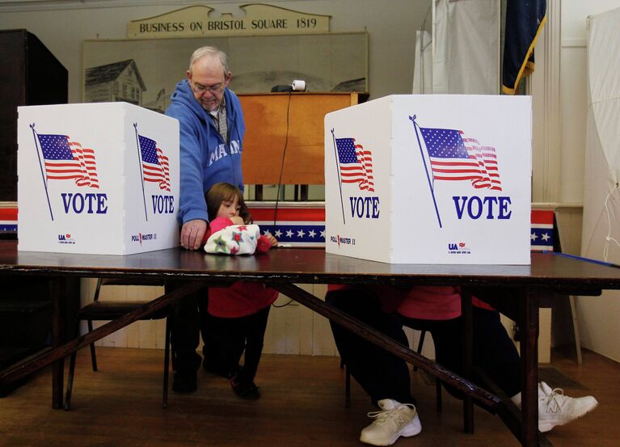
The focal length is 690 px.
[request] Determine the physical width of the black cable near (280, 179). Answer in meters.
[reply] 0.01 m
[request] Grasp planning: width of the white cardboard voting booth near (430, 180)?
Options: 0.20 m | 0.32 m | 0.12 m | 0.51 m
[reply] 0.51 m
[request] Estimate the child's real width, not how big it looks in the image.
Options: 0.29 m | 0.48 m
[reply] 0.29 m
[request] What is the distance between the camera and the child?
Options: 3.00 m | 1.27 m | 1.95 m | 0.83 m
[reply] 3.00 m
[request] What is the longest dimension of the child?
Options: 0.92 m | 1.93 m | 0.64 m | 1.34 m
[reply] 0.92 m
